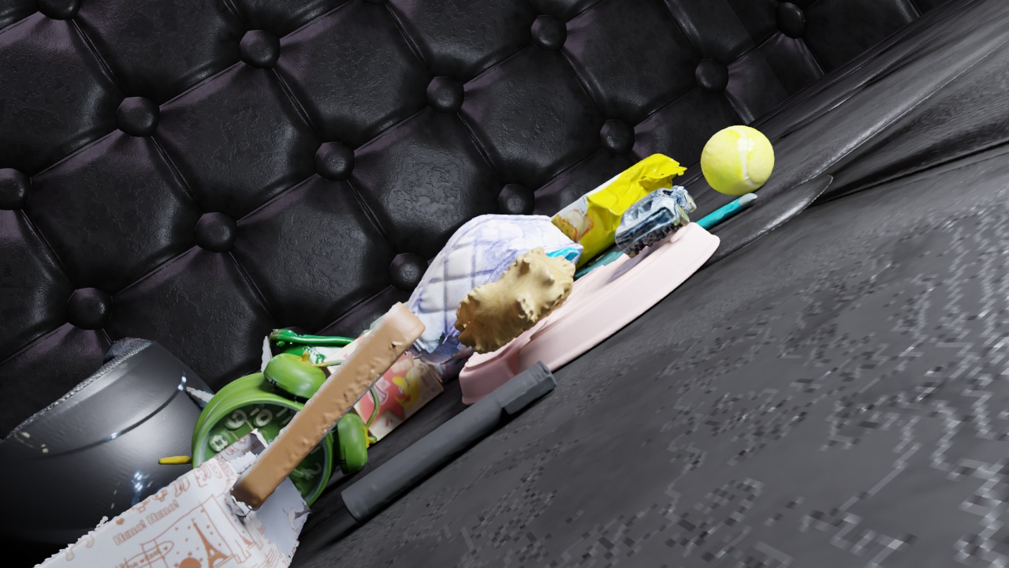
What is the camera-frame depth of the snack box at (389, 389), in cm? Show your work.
Opposite edges: (360, 336), (412, 415)
Physical size across the line of sight ≈ 9.5 cm
Apparent size = √((412 - 360)² + (415 - 336)²) = 95 px
Focal length ≈ 720 px
Distance from the camera = focal length × physical size / apparent size = 720 × 9.5 / 95 = 72.0 cm
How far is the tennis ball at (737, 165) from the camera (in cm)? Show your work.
Opposite edges: (700, 159), (775, 159)
Physical size across the line of sight ≈ 7.1 cm
Apparent size = 775 - 700 = 75 px
Distance from the camera = focal length × physical size / apparent size = 720 × 7.1 / 75 = 68.2 cm
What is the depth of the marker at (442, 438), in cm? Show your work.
Opposite edges: (347, 510), (552, 373)
Physical size across the line of sight ≈ 13.5 cm
Apparent size = √((552 - 347)² + (510 - 373)²) = 247 px
Distance from the camera = focal length × physical size / apparent size = 720 × 13.5 / 247 = 39.4 cm
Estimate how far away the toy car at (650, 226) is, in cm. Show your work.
Opposite edges: (615, 241), (690, 195)
Physical size across the line of sight ≈ 6.3 cm
Apparent size = √((690 - 615)² + (241 - 195)²) = 88 px
Distance from the camera = focal length × physical size / apparent size = 720 × 6.3 / 88 = 51.5 cm
